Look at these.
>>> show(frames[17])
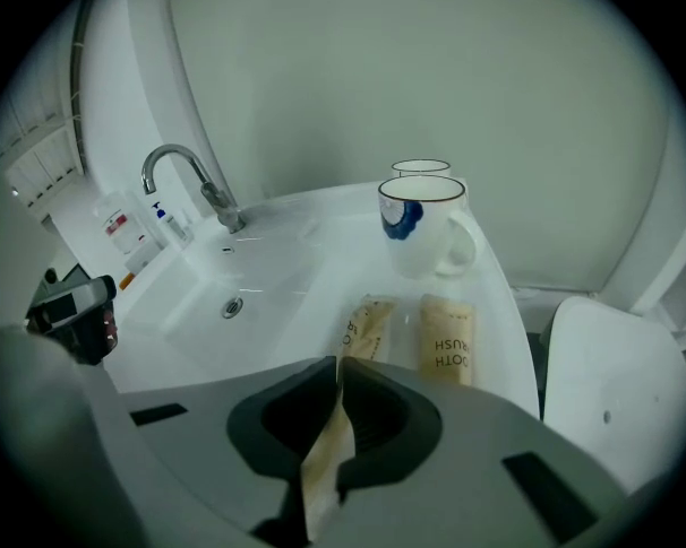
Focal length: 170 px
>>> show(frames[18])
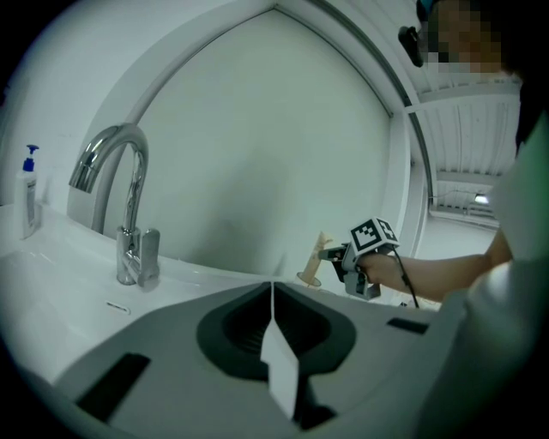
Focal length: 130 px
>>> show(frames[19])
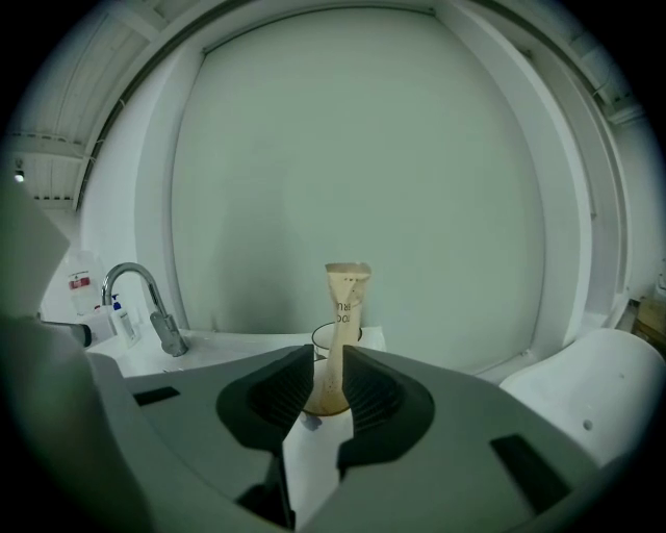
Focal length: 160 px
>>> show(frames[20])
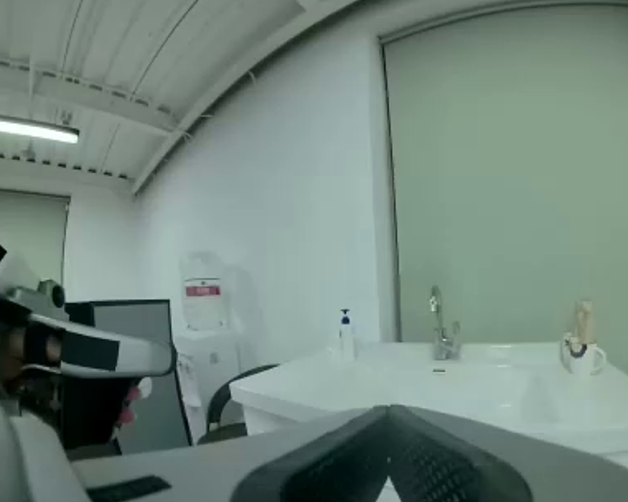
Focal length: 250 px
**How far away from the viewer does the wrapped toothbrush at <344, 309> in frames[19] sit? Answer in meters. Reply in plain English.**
The wrapped toothbrush at <344, 309> in frames[19] is at a depth of 0.155 meters.

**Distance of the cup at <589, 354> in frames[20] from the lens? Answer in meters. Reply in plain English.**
Along the camera's viewing axis, the cup at <589, 354> in frames[20] is 0.330 meters out.

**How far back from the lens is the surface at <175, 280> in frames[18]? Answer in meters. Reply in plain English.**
In camera coordinates, the surface at <175, 280> in frames[18] has a depth of 0.232 meters.

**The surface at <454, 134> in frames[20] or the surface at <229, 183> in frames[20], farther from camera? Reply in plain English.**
Out of the surface at <454, 134> in frames[20] and the surface at <229, 183> in frames[20], the one further from the camera is the surface at <229, 183> in frames[20].

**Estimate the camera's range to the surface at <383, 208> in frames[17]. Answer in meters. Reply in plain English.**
The distance between the lens and the surface at <383, 208> in frames[17] is 0.147 meters.

